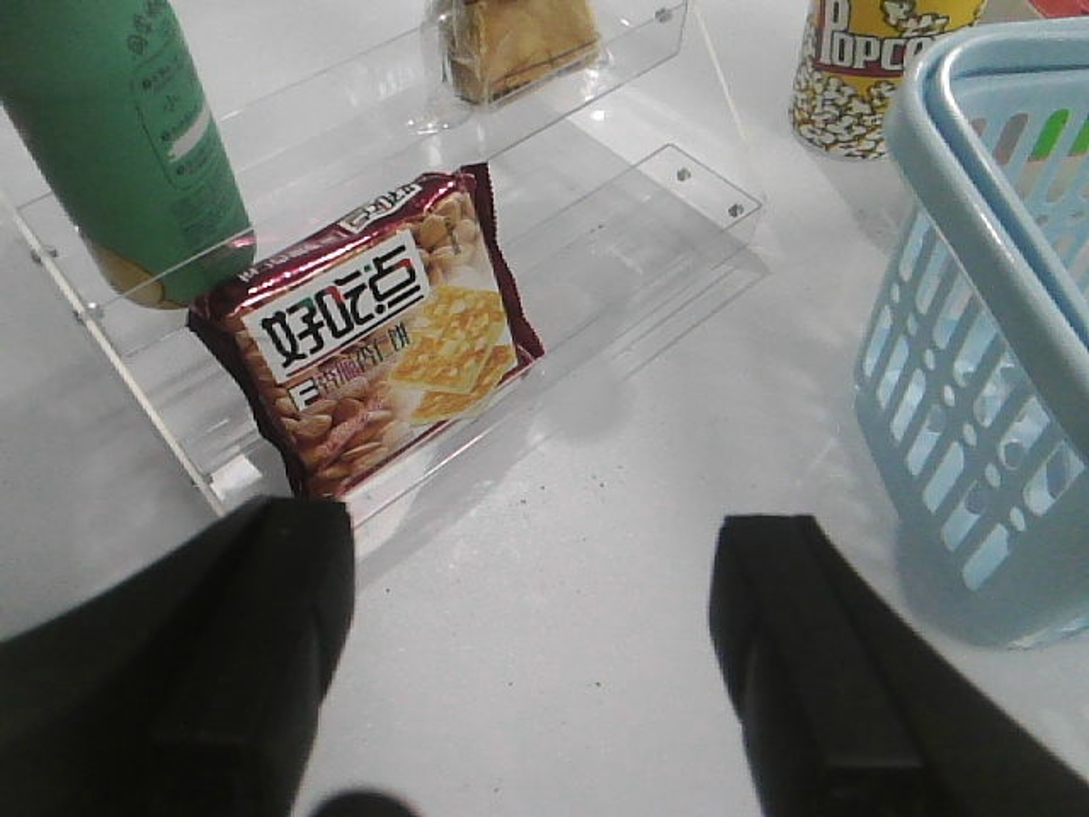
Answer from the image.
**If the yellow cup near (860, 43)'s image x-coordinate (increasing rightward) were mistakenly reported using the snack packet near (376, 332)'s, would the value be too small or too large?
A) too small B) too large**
A) too small

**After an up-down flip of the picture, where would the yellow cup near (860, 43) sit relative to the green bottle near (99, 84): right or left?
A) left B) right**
B) right

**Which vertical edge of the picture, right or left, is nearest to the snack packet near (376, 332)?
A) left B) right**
A) left

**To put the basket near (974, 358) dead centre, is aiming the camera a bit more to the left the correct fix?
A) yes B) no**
B) no

